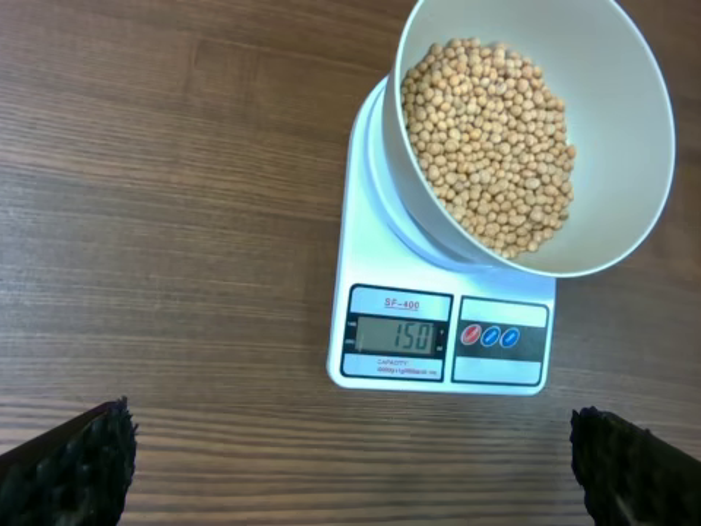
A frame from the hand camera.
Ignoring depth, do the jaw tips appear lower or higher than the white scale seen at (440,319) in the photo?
Lower
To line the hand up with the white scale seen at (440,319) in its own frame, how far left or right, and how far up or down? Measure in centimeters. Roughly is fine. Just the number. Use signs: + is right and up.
5, -9
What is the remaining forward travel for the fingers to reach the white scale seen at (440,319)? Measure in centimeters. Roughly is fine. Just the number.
18
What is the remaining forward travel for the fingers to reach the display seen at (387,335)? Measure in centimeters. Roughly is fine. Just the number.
17
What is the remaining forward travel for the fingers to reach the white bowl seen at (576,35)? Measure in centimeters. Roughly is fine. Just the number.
24
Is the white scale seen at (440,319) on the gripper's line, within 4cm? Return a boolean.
False
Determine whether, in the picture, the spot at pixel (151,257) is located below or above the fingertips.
Above
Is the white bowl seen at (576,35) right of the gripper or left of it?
right
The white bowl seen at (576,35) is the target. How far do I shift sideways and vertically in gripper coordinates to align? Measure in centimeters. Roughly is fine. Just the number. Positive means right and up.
12, 7
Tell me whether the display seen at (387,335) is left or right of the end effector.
right
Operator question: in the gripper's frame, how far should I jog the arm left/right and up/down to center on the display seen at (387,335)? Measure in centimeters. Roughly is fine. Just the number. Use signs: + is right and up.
1, -9
